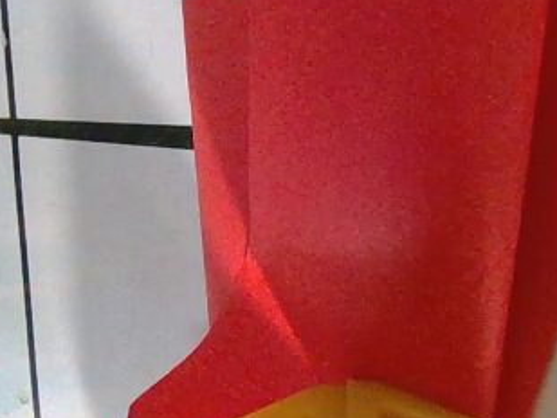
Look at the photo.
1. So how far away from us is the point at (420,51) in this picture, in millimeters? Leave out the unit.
73
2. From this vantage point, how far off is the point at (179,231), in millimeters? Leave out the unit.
125
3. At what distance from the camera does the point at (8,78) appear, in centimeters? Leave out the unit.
17
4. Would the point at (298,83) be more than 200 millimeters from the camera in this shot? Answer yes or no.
No
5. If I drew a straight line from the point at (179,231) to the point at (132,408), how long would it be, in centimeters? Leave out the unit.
3
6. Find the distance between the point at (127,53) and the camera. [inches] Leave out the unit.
5
